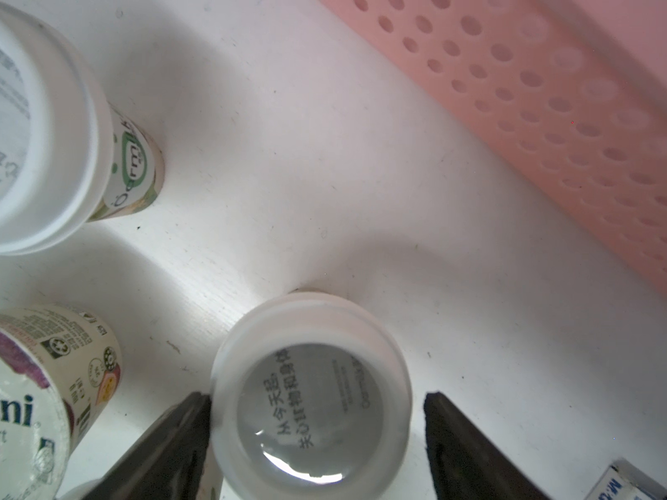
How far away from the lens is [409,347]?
172mm

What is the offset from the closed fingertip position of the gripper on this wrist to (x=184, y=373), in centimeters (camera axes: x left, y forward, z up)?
(7.9, 6.1, -1.7)

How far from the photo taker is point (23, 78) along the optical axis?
68 mm

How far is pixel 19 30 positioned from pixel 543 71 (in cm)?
16.7

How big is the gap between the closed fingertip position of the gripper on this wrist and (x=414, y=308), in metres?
0.095

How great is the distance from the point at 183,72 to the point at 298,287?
12.2 cm

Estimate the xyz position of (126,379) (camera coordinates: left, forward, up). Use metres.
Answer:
(0.120, 0.152, -0.070)

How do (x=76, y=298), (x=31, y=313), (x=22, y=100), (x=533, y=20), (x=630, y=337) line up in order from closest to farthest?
1. (x=22, y=100)
2. (x=533, y=20)
3. (x=31, y=313)
4. (x=76, y=298)
5. (x=630, y=337)

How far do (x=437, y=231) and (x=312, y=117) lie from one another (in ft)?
0.301

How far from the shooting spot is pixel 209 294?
0.501 ft

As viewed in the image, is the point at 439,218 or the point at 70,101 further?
the point at 439,218

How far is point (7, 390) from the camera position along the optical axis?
0.097 meters

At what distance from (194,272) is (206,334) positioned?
0.034 m

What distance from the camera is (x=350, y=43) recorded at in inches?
5.88

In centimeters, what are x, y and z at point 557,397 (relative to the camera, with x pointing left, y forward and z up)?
(-13.8, 18.8, -8.6)

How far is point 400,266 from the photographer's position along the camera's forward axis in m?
0.166

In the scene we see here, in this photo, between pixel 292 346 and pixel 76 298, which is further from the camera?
pixel 76 298

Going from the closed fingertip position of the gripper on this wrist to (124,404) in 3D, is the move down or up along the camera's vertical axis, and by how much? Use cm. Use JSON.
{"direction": "down", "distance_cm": 3.4}

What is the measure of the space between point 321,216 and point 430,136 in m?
0.073

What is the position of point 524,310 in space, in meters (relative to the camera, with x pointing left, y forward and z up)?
(-0.113, 0.179, -0.034)

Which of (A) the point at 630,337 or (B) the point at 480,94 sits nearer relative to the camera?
(B) the point at 480,94

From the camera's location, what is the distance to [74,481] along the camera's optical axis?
155 millimetres

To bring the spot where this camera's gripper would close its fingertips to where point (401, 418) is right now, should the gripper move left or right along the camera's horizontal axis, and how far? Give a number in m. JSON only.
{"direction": "right", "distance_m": 0.029}

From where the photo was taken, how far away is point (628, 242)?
164mm

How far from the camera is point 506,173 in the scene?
170mm

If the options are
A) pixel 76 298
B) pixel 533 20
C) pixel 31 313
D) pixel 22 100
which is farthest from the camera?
pixel 76 298
